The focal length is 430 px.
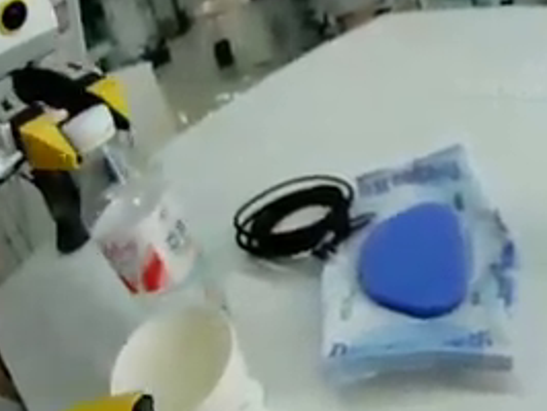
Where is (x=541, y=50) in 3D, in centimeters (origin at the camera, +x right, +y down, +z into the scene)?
(41.1, -25.7, 56.6)

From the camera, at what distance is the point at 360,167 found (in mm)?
433

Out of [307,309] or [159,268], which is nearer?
[159,268]

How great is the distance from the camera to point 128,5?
4.894 m

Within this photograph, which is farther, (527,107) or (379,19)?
(379,19)

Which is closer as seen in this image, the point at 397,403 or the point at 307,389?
the point at 397,403

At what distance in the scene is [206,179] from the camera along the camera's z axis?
547mm

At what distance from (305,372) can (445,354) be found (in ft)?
0.292

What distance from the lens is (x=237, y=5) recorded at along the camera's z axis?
4.775 m

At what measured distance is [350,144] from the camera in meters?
0.484

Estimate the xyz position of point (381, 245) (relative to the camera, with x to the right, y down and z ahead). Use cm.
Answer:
(7.7, 2.9, 30.4)

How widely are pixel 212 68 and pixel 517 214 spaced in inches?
193.61

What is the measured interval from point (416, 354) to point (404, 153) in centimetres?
26.7

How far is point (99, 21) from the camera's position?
483.3 cm

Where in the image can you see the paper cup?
[206, 381]

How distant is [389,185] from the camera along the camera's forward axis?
0.362 m

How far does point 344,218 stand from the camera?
0.335 meters

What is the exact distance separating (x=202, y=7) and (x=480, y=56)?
496.8 cm
